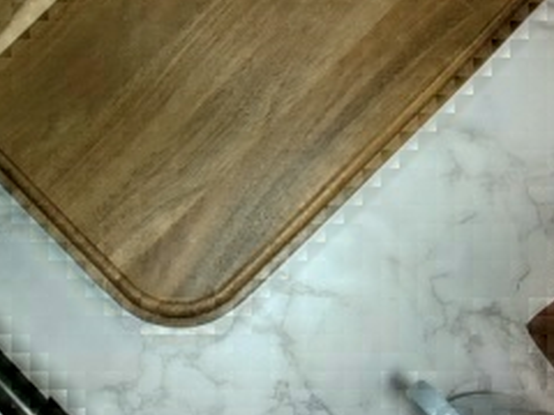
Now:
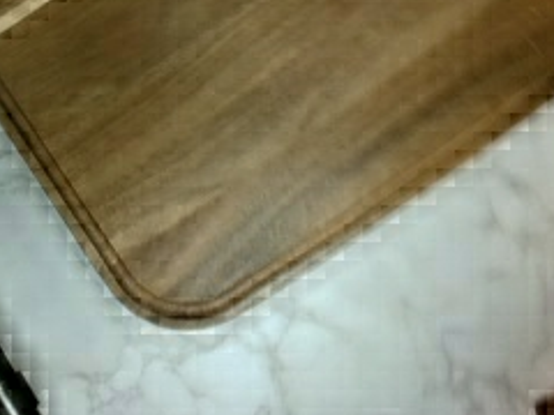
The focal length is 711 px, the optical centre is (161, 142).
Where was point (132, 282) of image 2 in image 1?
[138, 292]
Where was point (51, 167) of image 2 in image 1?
[42, 200]
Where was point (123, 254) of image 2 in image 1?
[124, 268]
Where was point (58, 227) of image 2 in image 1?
[58, 255]
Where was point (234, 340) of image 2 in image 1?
[242, 325]
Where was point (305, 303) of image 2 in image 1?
[301, 277]
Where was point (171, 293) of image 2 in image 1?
[176, 295]
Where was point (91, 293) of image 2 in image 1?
[101, 311]
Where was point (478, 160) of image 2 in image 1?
[435, 119]
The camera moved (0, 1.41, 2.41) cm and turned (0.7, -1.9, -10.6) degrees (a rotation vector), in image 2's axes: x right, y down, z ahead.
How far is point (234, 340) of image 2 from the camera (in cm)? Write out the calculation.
Match in image 1: (242, 325)
Lens distortion: small
With the camera's turn undone = (242, 325) rotated by (-0.7, 1.9, 10.6) degrees = (230, 349)
Parallax in y = 349 − 340 = 9 px, too small to triangulate
Depth ≈ 42.6 cm
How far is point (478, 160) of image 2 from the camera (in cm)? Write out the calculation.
Match in image 1: (435, 119)
Lens distortion: small
With the camera's turn undone = (435, 119) rotated by (-0.7, 1.9, 10.6) degrees = (461, 181)
Parallax in y = 181 − 160 = 21 px
Pixels from centre = 181 − 142 = 39 px
Depth = (focal length × move down − pixels from centre × move ahead) / parallax = (711 × 1.41 − 39 × 2.41) / 21 = (1002.51 − 93.99) / 21 = 908.52 / 21 = 43.3 cm
